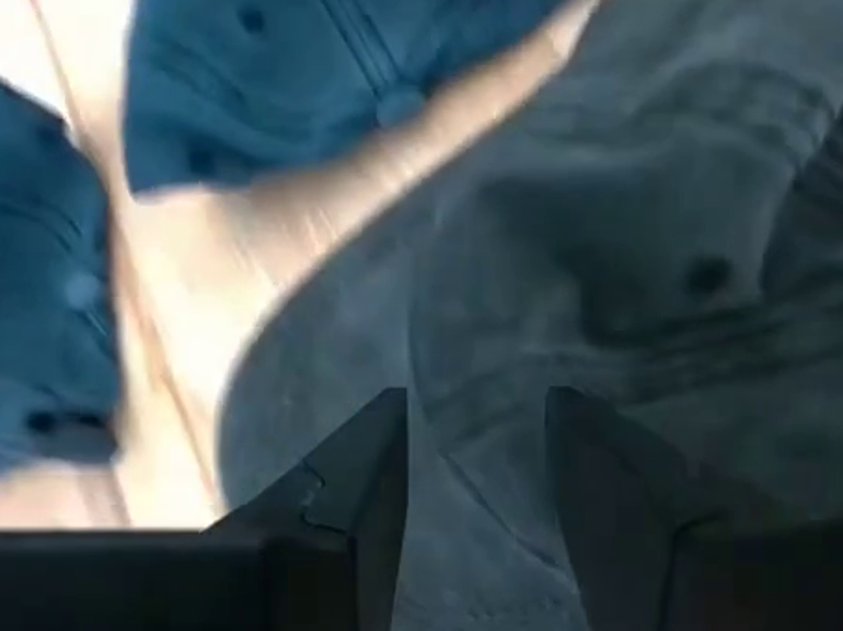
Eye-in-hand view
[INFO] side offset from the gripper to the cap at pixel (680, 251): right 5 centimetres
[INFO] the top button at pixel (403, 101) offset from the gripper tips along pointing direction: 11 centimetres
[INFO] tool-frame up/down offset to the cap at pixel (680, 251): up 2 centimetres
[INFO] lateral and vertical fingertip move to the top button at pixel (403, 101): left 1 centimetre / up 5 centimetres
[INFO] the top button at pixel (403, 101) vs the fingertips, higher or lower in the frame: higher
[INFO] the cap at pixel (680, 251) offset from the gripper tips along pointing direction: 3 centimetres
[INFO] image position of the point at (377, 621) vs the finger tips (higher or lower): lower
